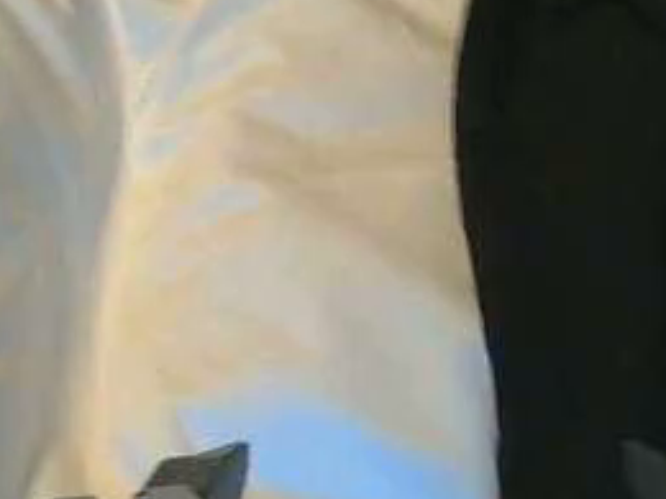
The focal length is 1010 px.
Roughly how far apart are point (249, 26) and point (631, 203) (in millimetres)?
175

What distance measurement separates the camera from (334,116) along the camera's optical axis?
366mm

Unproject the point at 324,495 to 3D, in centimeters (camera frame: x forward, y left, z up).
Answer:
(27.7, 0.2, -6.7)

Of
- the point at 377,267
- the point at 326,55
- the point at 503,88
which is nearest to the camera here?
the point at 377,267

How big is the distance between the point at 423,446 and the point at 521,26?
16.6 cm

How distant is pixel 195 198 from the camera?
1.186ft

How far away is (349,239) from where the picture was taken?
0.325 meters

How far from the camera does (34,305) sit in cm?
34.3

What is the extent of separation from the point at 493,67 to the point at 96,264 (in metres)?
0.159

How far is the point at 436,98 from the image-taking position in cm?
36.4

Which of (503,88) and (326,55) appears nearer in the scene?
(503,88)

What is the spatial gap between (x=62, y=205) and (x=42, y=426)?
0.094m

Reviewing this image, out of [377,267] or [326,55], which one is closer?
[377,267]

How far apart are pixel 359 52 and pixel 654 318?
16.1cm

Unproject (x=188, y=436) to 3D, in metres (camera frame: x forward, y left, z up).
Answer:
(0.301, 0.042, -0.055)

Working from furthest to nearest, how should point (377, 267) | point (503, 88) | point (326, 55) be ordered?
1. point (326, 55)
2. point (503, 88)
3. point (377, 267)

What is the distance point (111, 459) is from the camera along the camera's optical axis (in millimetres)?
308

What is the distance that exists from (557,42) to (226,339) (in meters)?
0.158

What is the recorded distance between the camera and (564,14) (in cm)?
36.4

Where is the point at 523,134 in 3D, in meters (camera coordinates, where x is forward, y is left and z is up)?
(0.337, -0.064, 0.039)

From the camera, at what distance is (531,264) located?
299 mm

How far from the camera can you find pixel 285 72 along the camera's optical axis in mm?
388

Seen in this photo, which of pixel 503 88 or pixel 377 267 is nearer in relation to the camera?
pixel 377 267
